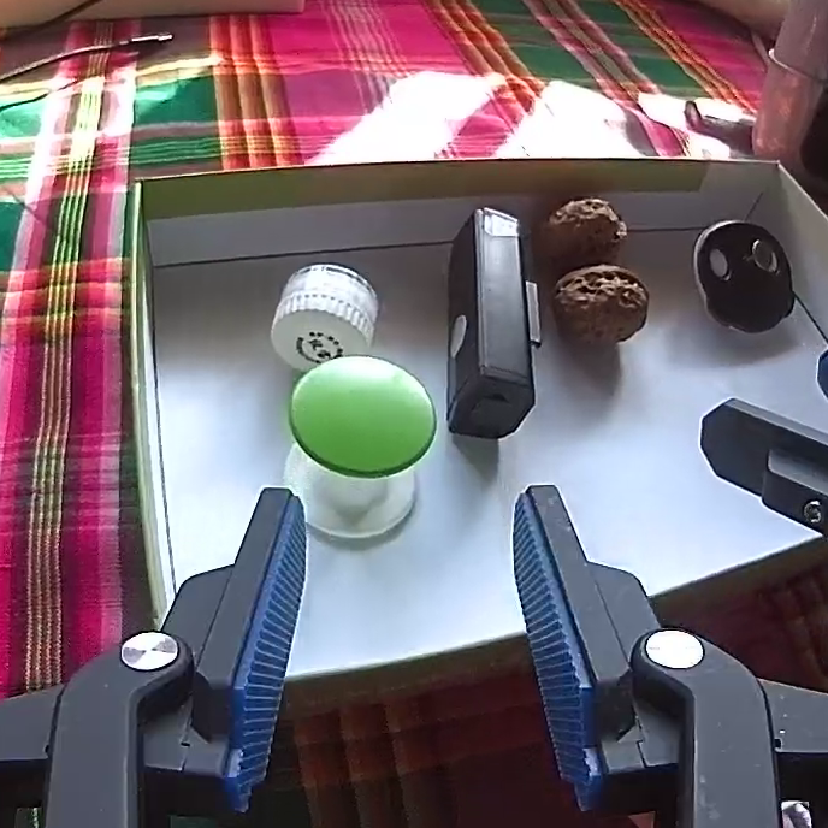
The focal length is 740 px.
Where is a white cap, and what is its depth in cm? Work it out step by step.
Location: (325, 315)
Edges: (271, 330), (377, 297)
Span in pixels = √((377 - 271)² + (330 - 297)²) = 111 px
Actual span ≈ 3.0 cm
Distance = focal length × actual span / span in pixels = 740 × 3.0 / 111 = 20.0 cm
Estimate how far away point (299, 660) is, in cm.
15.3
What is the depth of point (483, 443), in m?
0.201
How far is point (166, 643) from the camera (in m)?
0.078
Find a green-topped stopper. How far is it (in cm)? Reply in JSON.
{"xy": [364, 418], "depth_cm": 16.4}
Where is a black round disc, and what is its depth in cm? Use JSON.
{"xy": [740, 273], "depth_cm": 24.3}
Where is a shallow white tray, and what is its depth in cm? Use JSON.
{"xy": [650, 514], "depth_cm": 19.3}
